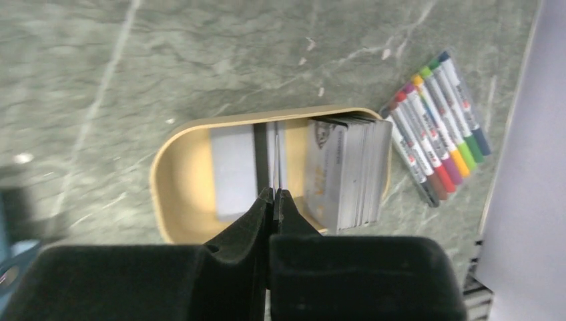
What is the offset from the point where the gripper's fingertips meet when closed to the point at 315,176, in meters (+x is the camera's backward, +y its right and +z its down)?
(-0.105, 0.029, -0.003)

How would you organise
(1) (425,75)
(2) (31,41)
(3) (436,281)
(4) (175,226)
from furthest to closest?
1. (1) (425,75)
2. (4) (175,226)
3. (2) (31,41)
4. (3) (436,281)

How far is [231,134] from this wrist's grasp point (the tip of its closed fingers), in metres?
0.108

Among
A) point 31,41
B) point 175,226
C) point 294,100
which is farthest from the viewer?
point 294,100

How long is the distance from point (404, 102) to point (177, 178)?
0.717 feet

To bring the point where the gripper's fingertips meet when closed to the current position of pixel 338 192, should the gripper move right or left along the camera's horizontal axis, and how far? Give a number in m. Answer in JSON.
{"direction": "right", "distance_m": 0.045}

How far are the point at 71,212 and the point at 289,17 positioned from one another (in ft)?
0.739

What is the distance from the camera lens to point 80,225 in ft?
0.717

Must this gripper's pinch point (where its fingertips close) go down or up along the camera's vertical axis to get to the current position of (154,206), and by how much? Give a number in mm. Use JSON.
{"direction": "down", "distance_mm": 20}

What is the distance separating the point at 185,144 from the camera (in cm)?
23.0

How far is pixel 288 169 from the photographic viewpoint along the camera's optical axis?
267mm

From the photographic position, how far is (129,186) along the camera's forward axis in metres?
0.224

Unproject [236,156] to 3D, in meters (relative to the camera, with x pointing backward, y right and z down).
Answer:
(-0.248, -0.044, -0.002)

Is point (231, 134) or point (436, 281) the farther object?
point (231, 134)

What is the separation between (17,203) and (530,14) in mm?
518

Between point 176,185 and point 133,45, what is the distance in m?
0.108

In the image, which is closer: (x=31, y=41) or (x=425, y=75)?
(x=31, y=41)

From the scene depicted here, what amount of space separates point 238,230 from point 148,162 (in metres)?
0.165

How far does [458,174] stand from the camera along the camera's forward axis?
0.328 metres

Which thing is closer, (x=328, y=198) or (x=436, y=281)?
(x=436, y=281)

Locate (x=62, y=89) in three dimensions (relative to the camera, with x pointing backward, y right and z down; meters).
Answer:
(-0.193, -0.153, -0.047)

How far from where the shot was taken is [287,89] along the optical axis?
0.248m

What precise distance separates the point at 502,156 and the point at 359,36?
314 mm

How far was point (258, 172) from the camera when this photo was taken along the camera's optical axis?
25.8cm

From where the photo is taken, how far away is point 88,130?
8.05 inches

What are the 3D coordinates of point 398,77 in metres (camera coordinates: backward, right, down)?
(-0.285, 0.108, -0.080)

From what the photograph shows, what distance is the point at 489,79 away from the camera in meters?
0.329
